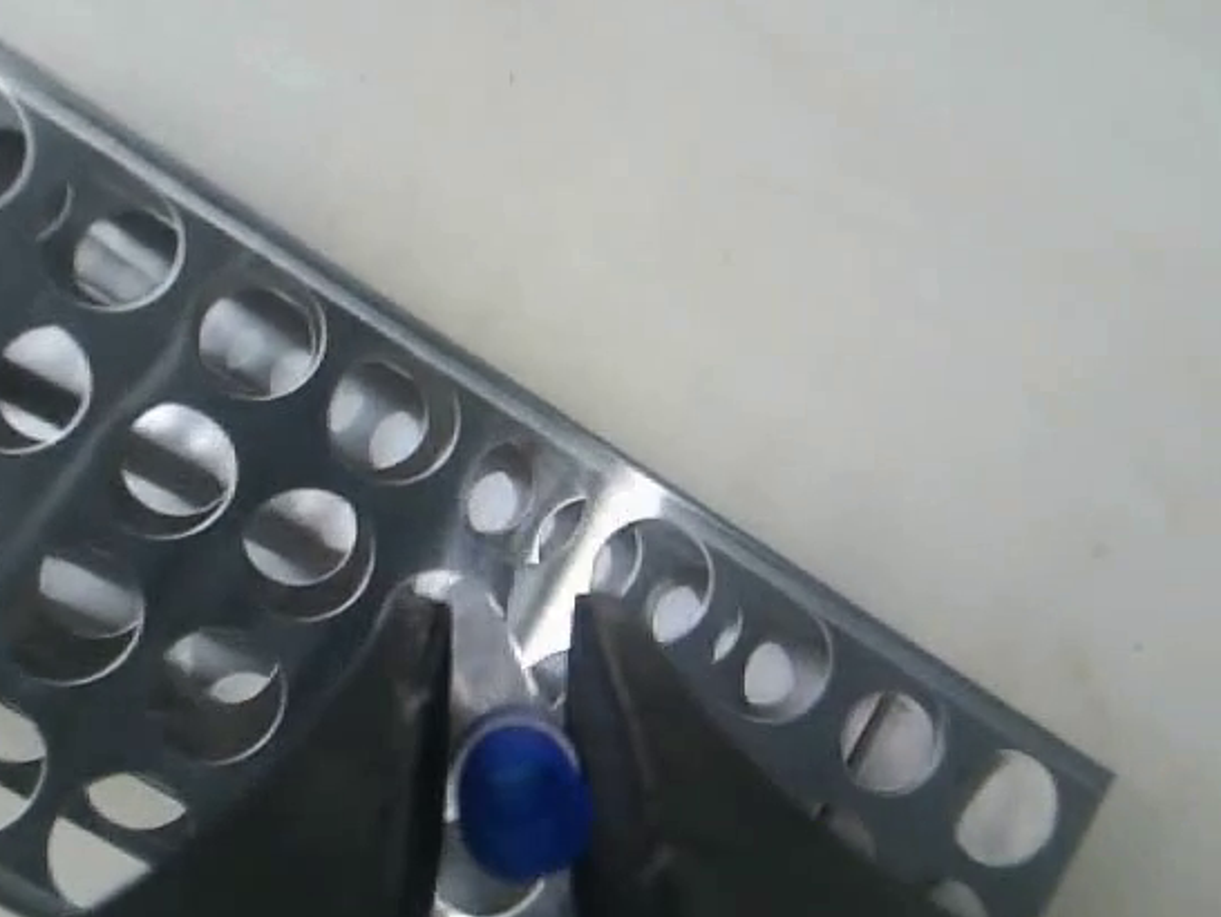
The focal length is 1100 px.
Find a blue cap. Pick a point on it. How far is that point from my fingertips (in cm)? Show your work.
Where the fingertips would meet: at (513, 671), depth ≈ 12.0 cm
Blue cap: at (524, 797), depth ≈ 9.2 cm
Ahead = object depth − fingertip depth = 9.2 − 12.0 = -2.8 cm
Right of the fingertips ≈ 0.1 cm
Down from the fingertips ≈ 0.3 cm
Distance = √(ahead² + right² + down²) = √((-2.8)² + 0.1² + 0.3²) = 2.8 cm
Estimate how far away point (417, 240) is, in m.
0.263
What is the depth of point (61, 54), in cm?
24.6
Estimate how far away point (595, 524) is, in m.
0.188
